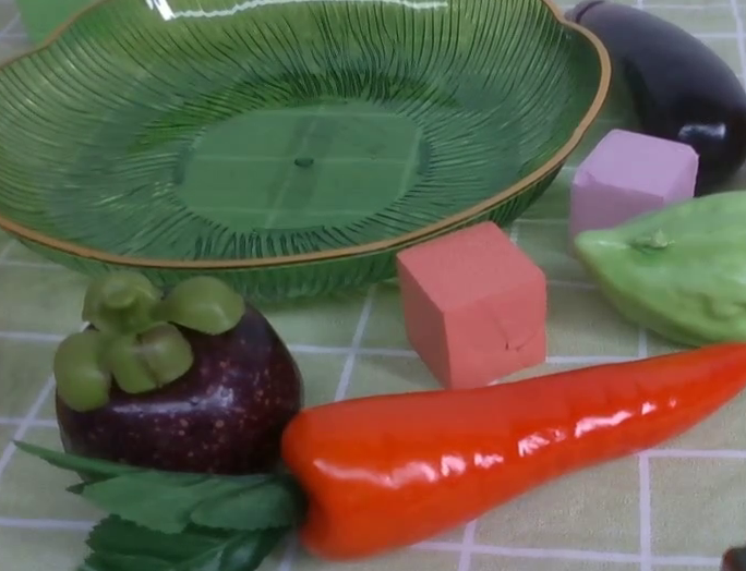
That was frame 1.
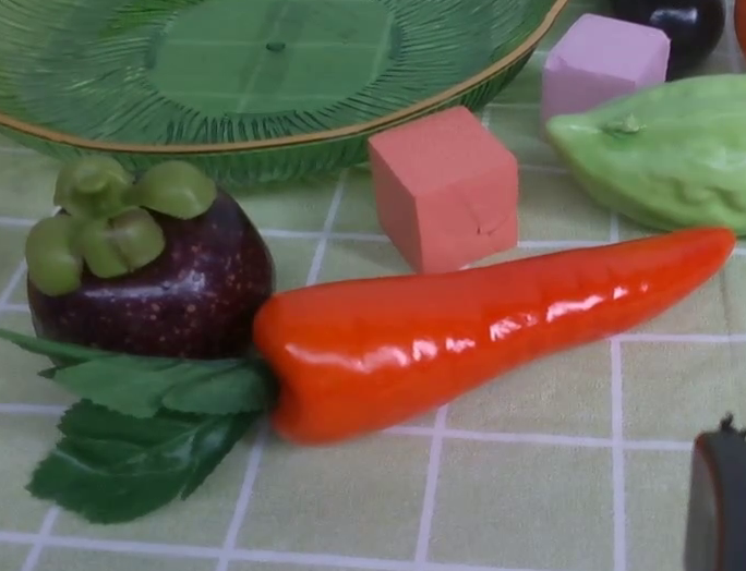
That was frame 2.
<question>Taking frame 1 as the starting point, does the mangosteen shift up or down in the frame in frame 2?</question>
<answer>Up.</answer>
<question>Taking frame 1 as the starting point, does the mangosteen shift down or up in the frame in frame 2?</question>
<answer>Up.</answer>
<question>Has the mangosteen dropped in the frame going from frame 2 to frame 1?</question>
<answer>Yes.</answer>
